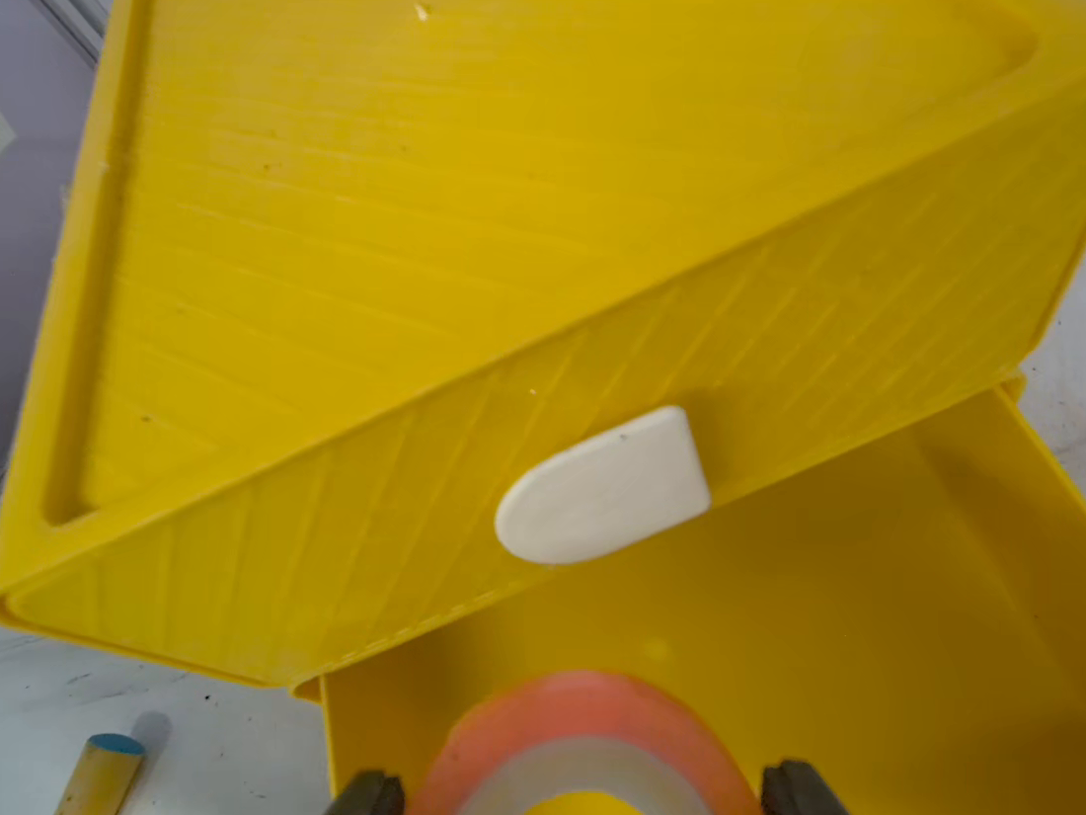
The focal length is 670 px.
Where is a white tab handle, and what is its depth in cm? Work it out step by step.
Pixel: (601, 489)
Opposite edges: (498, 539), (698, 454)
Apparent size = sqrt((698 - 498)^2 + (539 - 454)^2) = 217 px
True size: about 3.8 cm
Depth = focal length * true size / apparent size = 670 * 3.8 / 217 = 11.7 cm
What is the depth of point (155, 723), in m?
0.35
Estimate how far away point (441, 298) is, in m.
0.10
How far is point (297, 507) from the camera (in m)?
0.11
